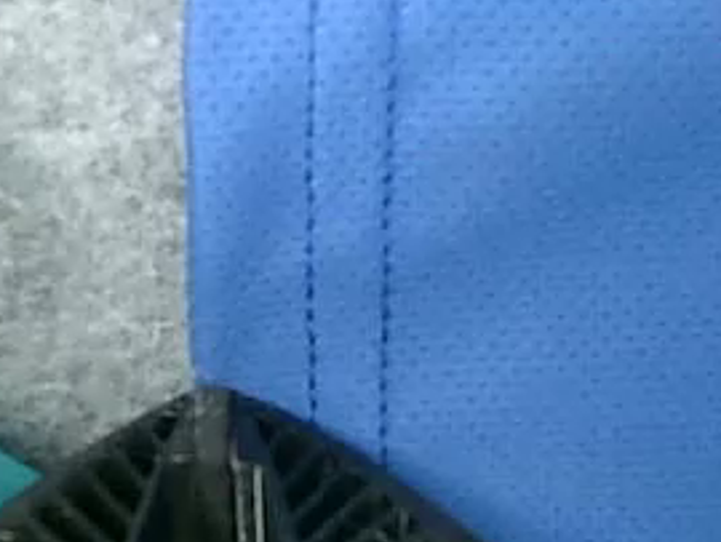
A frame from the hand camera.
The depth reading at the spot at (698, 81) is 0.117 m.
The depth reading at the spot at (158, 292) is 0.121 m.
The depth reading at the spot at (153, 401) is 0.123 m.
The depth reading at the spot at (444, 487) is 0.123 m.
